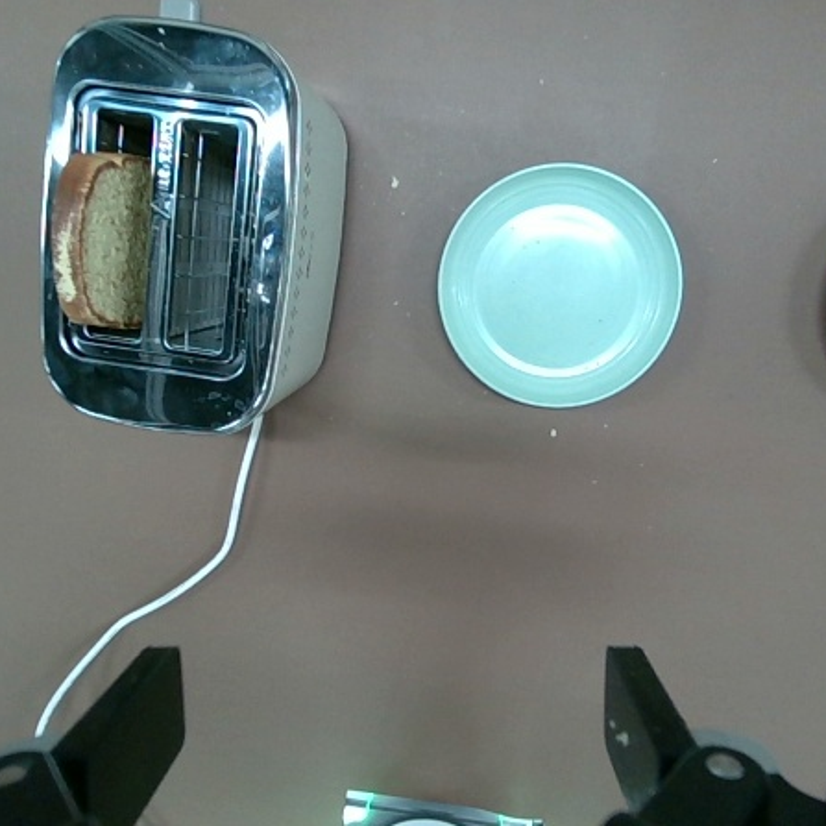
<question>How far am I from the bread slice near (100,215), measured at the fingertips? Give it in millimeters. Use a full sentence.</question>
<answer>The straight-line distance between the gripper tips and the bread slice near (100,215) is 349 millimeters.</answer>
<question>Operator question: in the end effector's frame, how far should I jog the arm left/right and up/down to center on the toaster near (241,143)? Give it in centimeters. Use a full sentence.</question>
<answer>The alignment correction needed for the toaster near (241,143) in the tool frame is 10.9 centimeters to the left and 18.5 centimeters up.</answer>
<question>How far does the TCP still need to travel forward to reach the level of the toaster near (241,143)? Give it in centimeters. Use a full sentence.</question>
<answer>The axial distance from the jaws to the toaster near (241,143) is 27.5 centimeters.</answer>
